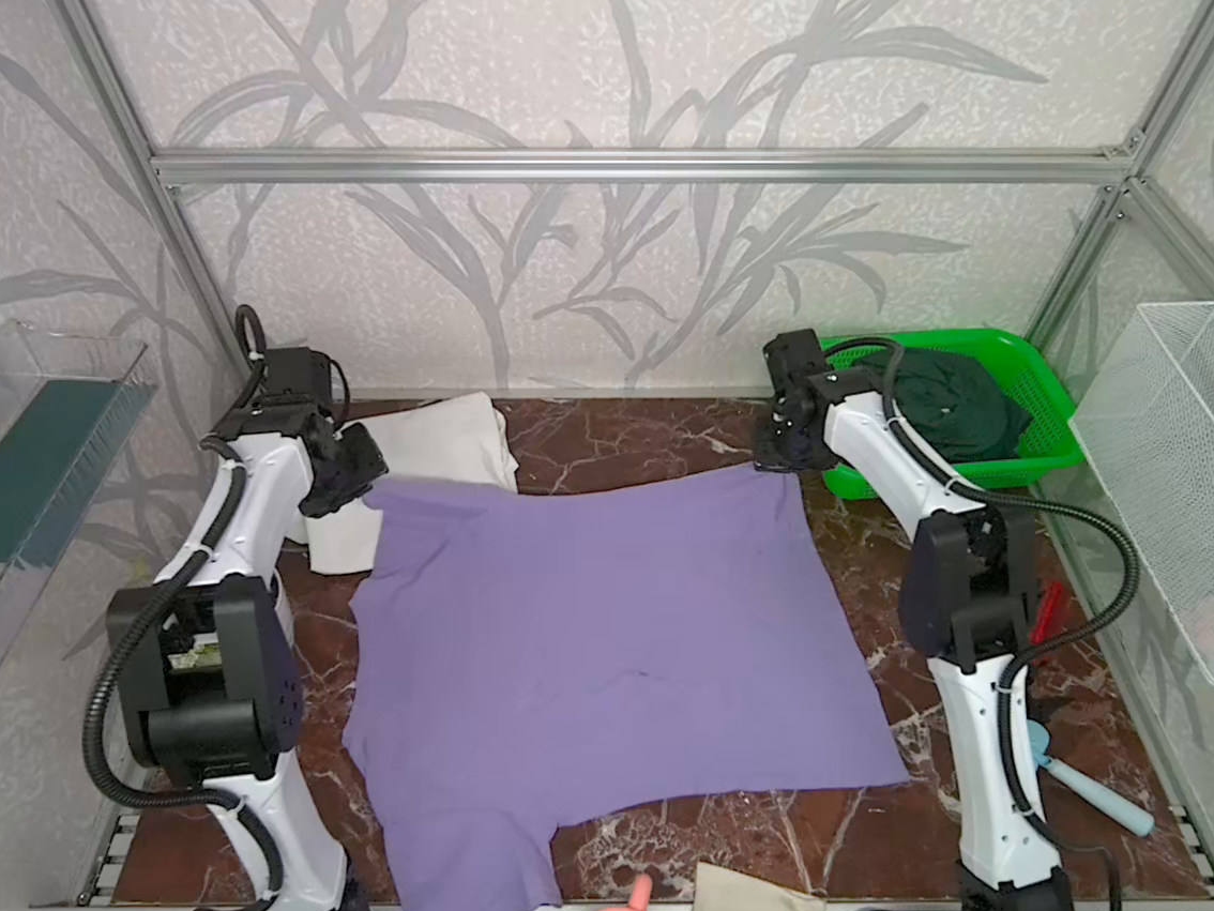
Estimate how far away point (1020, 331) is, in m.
1.208
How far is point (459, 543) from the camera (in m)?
1.036
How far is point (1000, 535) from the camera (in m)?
0.660
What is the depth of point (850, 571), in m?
1.037
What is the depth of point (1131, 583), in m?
0.580
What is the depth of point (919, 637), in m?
0.664
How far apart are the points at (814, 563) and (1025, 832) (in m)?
0.439
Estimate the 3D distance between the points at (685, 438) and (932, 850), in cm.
61.5
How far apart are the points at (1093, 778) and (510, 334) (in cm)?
92.8
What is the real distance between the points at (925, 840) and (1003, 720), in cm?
26.1
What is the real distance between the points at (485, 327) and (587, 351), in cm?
16.0
